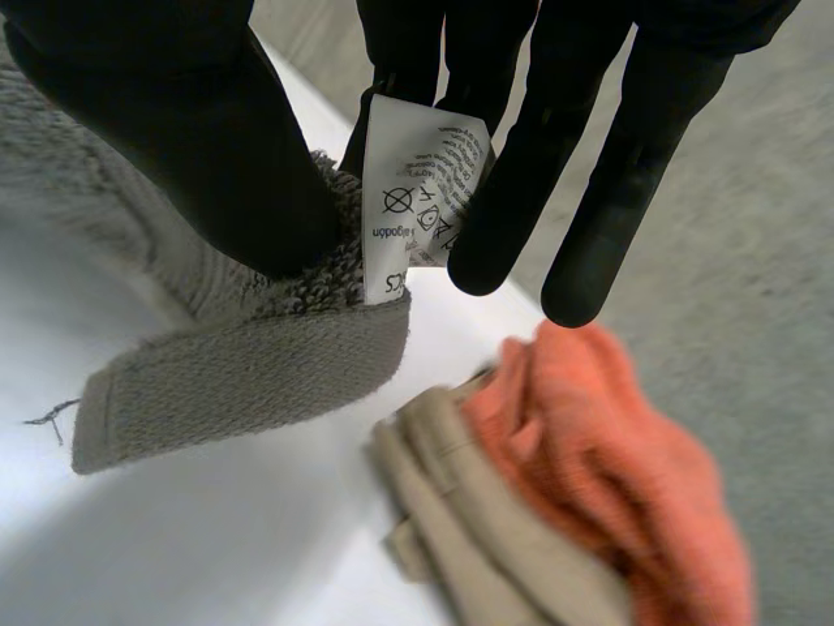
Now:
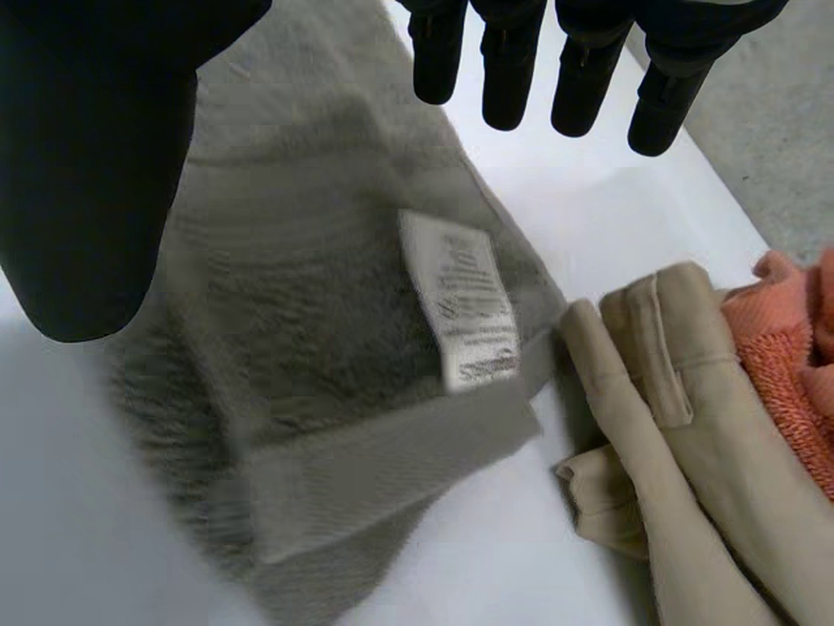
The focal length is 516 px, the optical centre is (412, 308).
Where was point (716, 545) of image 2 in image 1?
[480, 560]
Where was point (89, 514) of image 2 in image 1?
out of view
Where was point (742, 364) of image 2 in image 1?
[477, 442]
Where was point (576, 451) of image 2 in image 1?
[396, 525]
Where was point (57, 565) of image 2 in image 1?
out of view
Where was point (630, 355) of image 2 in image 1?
[414, 452]
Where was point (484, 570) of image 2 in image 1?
[346, 624]
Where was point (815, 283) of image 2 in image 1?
[527, 364]
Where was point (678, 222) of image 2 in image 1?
[457, 315]
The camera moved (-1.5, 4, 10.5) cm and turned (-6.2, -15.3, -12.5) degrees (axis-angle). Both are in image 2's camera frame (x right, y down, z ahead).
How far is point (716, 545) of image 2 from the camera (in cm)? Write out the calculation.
In image 1: (480, 560)
Lens distortion: small
Without the rotation = (480, 560) rotated by (6.2, 15.3, 12.5) degrees = (568, 530)
Parallax in x = 568 − 716 = -148 px
Pixels from centre = 568 − 412 = 156 px
Depth = (focal length × move right − pixels from centre × move ahead) ÷ parallax = (516 × (-1.5) − 156 × 10.5) ÷ (-148) = (-774 − 1638) ÷ (-148) = -2412 ÷ (-148) = 16.3 cm
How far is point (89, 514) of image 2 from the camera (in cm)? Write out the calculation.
In image 1: out of view, so can't triangulate
Depth by eye ≈ 11.3 cm
